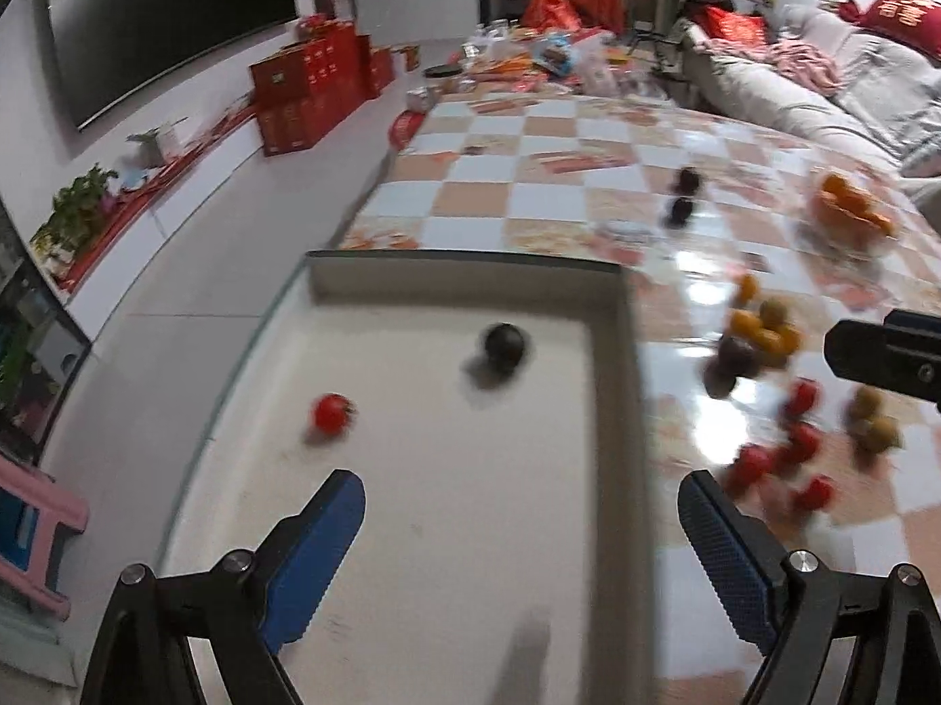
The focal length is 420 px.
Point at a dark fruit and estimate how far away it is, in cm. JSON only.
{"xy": [504, 343], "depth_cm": 21.3}
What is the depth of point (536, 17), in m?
1.373
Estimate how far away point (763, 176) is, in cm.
41.3
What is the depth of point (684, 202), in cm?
32.0
